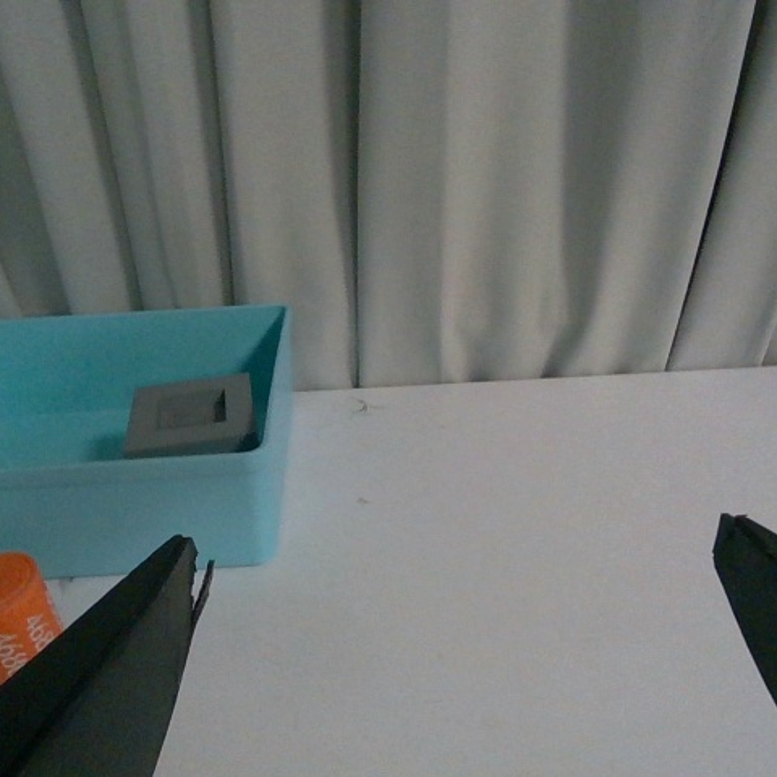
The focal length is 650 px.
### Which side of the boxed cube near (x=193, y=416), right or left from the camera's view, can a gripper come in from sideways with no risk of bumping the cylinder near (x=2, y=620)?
right

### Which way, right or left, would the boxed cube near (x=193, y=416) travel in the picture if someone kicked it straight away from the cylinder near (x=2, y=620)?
right

